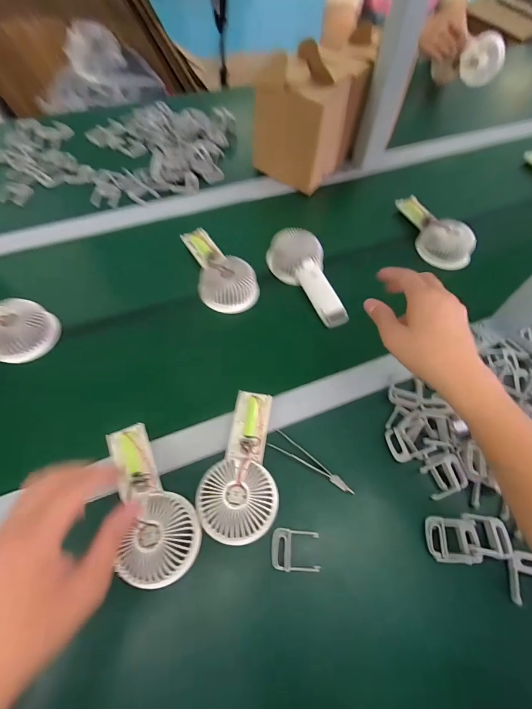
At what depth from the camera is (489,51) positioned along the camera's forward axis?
78.9 cm

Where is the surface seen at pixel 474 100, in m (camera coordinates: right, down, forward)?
(1.062, -1.296, 1.744)

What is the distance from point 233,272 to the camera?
0.524 metres

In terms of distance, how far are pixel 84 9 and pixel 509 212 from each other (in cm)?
203.1

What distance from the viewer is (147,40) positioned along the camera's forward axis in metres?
1.691

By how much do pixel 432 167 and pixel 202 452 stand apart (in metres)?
0.752

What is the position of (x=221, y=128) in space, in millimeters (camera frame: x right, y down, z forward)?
(-100, -502, 762)

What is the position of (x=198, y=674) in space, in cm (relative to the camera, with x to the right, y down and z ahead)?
(-8.8, 42.1, 45.1)

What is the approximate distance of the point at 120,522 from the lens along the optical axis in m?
0.276

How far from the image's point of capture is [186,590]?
48.6cm

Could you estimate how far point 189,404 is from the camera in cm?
57.1

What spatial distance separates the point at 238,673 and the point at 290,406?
365 millimetres

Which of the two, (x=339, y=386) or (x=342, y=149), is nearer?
(x=339, y=386)

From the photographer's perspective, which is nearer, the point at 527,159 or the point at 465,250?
the point at 465,250

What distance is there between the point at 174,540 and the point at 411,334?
0.312 meters

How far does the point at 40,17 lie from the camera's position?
1546 mm

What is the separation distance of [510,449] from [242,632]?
0.439 metres

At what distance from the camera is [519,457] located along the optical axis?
0.903ft

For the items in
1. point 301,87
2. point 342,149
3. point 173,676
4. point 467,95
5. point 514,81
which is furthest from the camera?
point 467,95

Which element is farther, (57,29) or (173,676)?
(57,29)

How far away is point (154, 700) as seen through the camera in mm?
422

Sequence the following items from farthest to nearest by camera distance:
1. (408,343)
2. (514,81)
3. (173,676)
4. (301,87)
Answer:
(514,81) > (301,87) > (173,676) > (408,343)

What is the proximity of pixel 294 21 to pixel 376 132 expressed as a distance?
128.8 cm
